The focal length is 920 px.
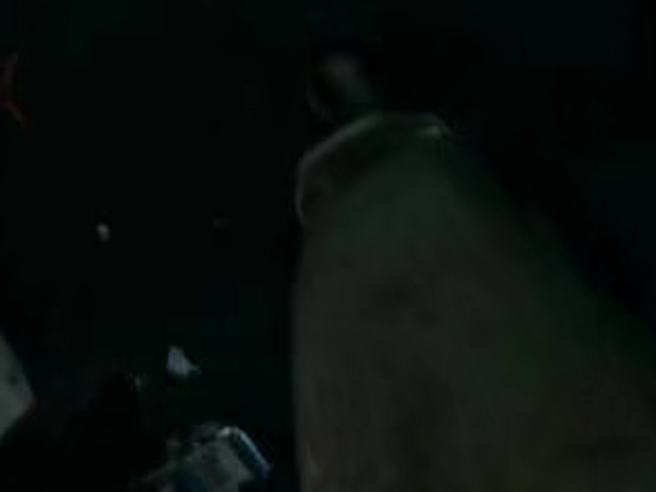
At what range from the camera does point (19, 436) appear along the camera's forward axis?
8.9 cm

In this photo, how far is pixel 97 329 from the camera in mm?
591

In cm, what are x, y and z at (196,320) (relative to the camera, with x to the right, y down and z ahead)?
(-8.5, 4.8, 59.1)

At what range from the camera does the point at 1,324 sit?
0.593m

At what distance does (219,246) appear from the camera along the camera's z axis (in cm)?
58.6

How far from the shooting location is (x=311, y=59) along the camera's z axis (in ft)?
1.864

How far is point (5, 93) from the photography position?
0.565 meters

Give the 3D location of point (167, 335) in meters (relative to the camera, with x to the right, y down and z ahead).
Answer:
(-0.104, 0.058, 0.592)

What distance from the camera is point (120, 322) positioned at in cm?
59.1

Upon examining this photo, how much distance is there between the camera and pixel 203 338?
1.944ft

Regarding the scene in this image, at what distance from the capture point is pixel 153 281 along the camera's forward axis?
58.8 cm

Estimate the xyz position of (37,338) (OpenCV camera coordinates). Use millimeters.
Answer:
(-189, 60, 592)
